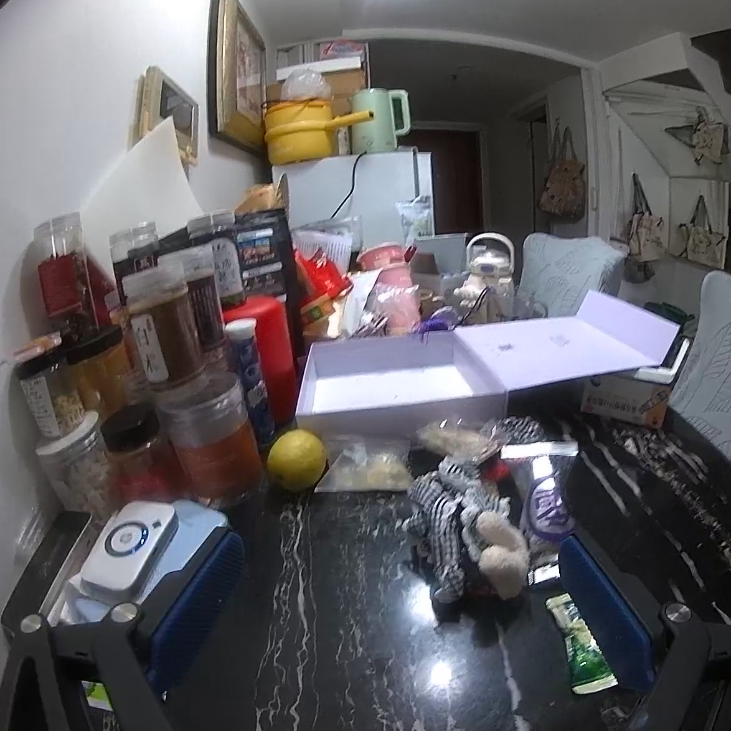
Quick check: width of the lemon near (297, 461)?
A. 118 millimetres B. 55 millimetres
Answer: B. 55 millimetres
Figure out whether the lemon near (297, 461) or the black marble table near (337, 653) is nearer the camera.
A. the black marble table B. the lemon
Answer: A. the black marble table
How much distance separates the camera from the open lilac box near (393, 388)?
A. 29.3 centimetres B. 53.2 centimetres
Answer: B. 53.2 centimetres
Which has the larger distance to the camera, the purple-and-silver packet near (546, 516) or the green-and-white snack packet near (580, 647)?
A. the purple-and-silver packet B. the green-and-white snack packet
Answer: A. the purple-and-silver packet
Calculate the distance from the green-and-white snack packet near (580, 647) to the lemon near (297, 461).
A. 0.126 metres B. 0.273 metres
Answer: B. 0.273 metres
